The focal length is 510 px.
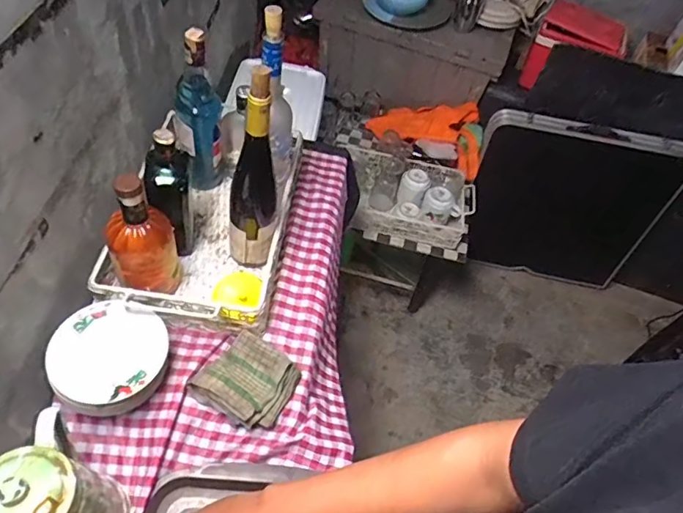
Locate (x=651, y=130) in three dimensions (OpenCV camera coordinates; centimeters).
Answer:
(95.5, -38.9, 156.9)

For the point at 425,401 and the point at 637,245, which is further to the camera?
the point at 637,245

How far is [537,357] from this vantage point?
5.910 ft

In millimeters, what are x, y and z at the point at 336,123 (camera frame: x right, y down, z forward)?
(-15, -428, 1640)

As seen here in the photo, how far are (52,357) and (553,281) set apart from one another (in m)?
1.843

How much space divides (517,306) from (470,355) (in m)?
0.311

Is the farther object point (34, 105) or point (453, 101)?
point (453, 101)

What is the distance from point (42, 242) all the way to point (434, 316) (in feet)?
4.617

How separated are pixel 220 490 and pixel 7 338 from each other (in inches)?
12.95

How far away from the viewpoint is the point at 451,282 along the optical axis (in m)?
1.911

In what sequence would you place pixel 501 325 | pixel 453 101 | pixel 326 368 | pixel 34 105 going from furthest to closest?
pixel 501 325 > pixel 453 101 > pixel 326 368 > pixel 34 105

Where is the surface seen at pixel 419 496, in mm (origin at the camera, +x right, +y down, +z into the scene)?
(66, 204, 434)

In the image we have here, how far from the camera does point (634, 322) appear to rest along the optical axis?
6.439ft

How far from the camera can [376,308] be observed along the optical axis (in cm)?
181.9

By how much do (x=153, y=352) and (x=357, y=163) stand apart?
0.940 metres

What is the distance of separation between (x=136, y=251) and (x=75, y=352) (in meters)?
0.157

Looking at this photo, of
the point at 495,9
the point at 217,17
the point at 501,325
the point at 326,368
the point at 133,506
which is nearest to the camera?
the point at 133,506

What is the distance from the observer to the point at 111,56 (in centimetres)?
75.9

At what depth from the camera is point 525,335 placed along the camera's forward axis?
1860mm

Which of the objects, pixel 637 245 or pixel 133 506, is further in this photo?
pixel 637 245

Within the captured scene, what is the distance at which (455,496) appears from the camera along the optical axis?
1.385ft

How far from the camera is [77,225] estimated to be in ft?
2.426

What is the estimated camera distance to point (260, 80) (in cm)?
59.9
